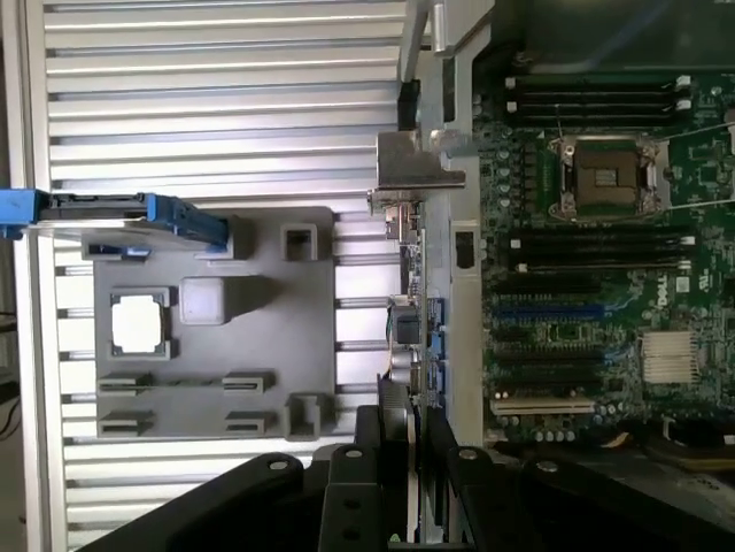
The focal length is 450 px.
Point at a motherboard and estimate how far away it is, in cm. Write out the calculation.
Position in the image: (609, 171)
Opposite edges: (604, 76), (608, 426)
Apparent size = √((608 − 604)² + (426 − 76)²) = 350 px
Physical size ≈ 30.2 cm
Distance = focal length × physical size / apparent size = 450 × 30.2 / 350 = 38.8 cm
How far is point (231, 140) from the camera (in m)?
0.415
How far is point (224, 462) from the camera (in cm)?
41.5
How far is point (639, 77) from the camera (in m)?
0.387
